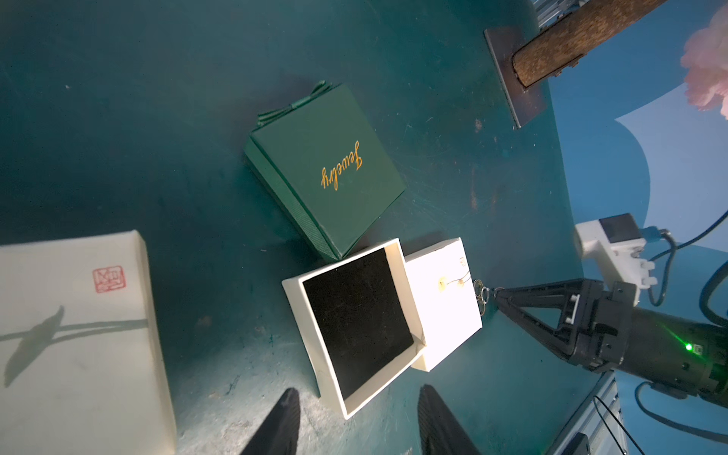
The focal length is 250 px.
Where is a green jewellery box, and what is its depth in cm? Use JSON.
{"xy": [317, 155], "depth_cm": 15.6}
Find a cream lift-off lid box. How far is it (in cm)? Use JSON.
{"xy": [425, 283], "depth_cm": 21.0}
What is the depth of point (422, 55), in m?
0.281
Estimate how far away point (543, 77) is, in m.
0.386
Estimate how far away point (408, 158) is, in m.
0.251
